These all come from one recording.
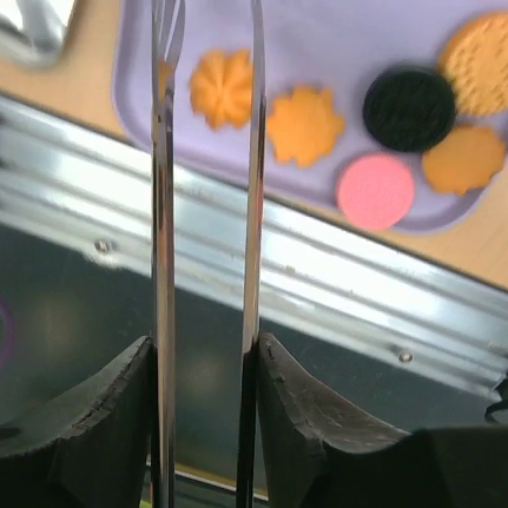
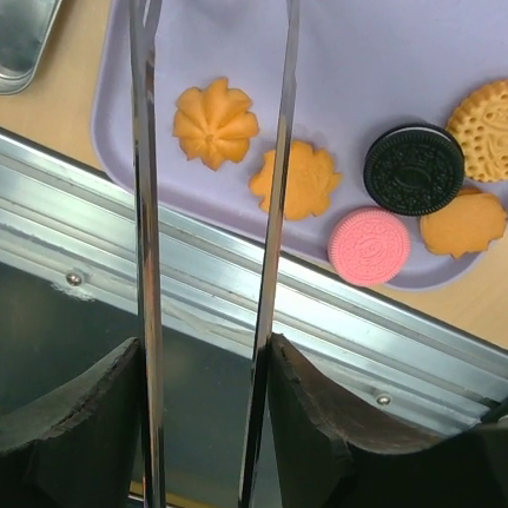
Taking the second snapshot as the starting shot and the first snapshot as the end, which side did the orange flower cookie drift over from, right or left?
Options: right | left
left
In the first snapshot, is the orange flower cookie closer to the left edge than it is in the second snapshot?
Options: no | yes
no
